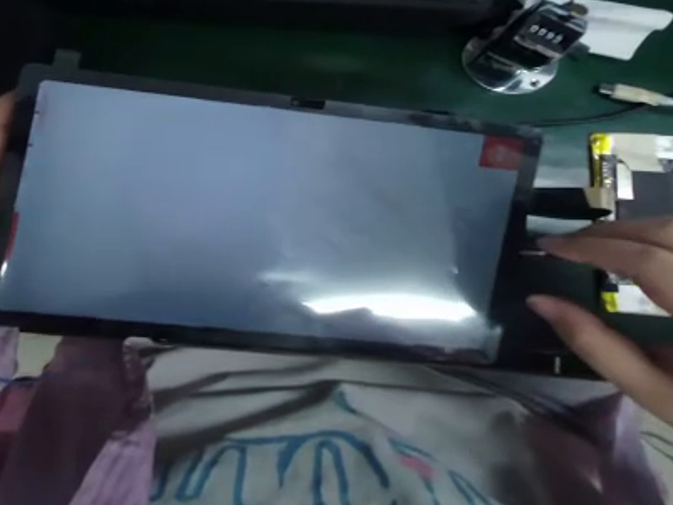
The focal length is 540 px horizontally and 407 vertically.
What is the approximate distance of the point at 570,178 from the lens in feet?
1.094

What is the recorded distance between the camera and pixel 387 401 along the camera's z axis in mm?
365

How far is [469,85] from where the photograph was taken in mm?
327

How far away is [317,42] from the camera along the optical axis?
0.945 ft

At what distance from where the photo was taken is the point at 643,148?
0.334 m

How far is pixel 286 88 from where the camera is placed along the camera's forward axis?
0.311 meters

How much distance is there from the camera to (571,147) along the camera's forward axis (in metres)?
0.334
